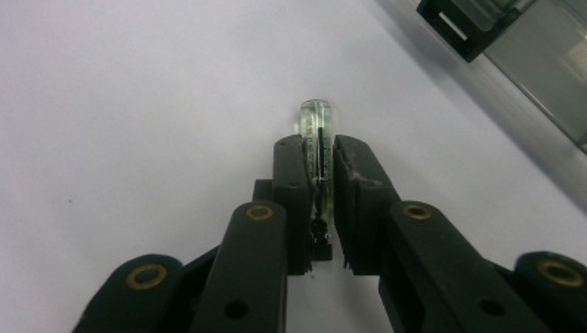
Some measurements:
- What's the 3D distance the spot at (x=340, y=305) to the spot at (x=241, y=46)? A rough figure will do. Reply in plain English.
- ~0.10 m
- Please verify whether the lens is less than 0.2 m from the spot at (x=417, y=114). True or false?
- True
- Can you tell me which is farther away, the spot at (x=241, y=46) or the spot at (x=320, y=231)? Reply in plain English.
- It would be the spot at (x=241, y=46).
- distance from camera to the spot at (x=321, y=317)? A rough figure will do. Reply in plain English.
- It's about 0.10 m away.
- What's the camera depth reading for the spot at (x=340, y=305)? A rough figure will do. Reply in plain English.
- Estimated at 0.10 m.
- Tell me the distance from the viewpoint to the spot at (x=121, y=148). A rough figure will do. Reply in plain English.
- Approximately 0.11 m.
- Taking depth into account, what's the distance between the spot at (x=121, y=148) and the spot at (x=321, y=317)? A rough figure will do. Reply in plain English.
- I get 0.09 m.
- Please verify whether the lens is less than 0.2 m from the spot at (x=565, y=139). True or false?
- True
